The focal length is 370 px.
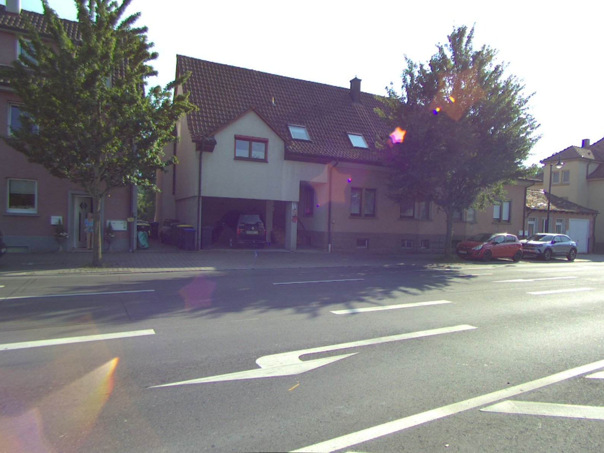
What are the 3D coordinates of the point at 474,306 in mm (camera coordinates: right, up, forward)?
(3318, -1493, 7353)

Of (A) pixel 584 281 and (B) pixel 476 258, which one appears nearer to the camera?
(A) pixel 584 281

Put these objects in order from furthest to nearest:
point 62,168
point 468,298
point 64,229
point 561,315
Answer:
point 64,229 > point 62,168 > point 468,298 > point 561,315

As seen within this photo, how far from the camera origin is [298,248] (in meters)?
18.8

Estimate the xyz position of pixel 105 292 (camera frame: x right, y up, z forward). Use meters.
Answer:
(-4.13, -1.33, 7.61)

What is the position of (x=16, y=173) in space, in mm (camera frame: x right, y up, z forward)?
(-10746, 1899, 13441)

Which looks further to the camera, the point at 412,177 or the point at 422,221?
the point at 422,221

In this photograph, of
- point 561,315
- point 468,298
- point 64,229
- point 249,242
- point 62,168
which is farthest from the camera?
point 249,242

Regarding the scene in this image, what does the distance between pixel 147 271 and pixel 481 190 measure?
21.9 metres

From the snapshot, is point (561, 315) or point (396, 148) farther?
point (396, 148)

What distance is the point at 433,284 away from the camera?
33.9 ft

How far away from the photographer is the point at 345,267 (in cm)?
1400

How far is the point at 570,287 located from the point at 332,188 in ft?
37.9

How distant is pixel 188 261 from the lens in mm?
13538

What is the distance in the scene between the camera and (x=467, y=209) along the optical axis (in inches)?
970

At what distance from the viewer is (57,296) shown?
7127 millimetres

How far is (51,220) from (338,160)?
13313 mm

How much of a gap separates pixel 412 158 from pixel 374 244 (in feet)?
18.1

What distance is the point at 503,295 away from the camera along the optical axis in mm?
9018

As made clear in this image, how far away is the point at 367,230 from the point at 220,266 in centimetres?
1053

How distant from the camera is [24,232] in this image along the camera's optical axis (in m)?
13.6

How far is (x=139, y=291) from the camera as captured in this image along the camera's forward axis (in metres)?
7.86

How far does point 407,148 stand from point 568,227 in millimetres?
20461
